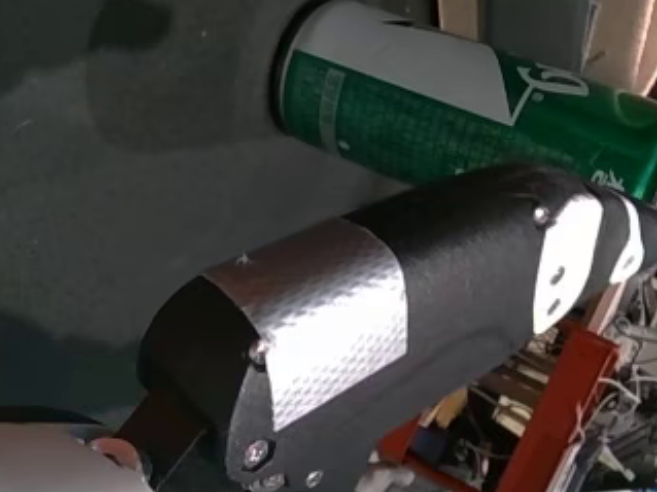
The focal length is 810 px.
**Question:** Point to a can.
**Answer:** (470,101)

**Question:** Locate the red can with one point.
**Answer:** I don't see the red can anywhere in the frame.

